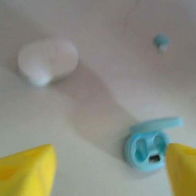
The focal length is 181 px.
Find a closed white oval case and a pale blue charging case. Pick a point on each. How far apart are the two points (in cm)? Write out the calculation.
Closed white oval case: pixel (47, 61), depth ≈ 17.1 cm
Pale blue charging case: pixel (150, 148), depth ≈ 19.6 cm
Offset in the image plane ≈ 13.9 cm
Depth offset = 19.6 − 17.1 = 2.5 cm
Straight-line distance = √(offset in the image plane² + depth offset²) = √(13.9² + 2.5²) = 14.1 cm
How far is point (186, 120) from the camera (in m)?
0.25
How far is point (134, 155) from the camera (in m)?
0.19
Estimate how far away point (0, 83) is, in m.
0.17
